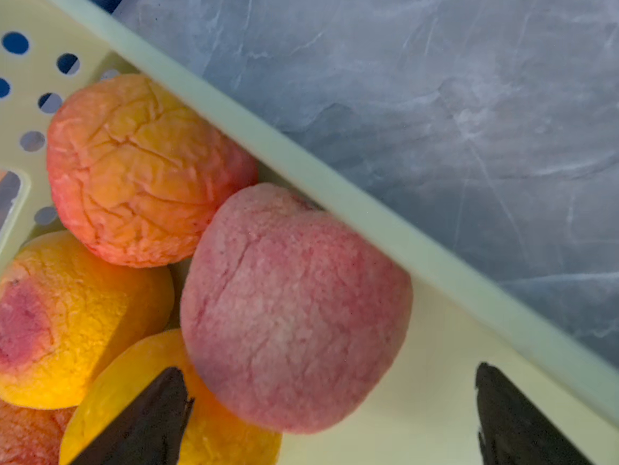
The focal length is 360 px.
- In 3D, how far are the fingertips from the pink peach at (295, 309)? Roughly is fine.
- Around 0.03 m to the pink peach at (295, 309).
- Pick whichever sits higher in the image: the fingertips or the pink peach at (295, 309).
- The pink peach at (295, 309) is higher in the image.
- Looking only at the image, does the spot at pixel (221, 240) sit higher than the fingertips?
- Yes.
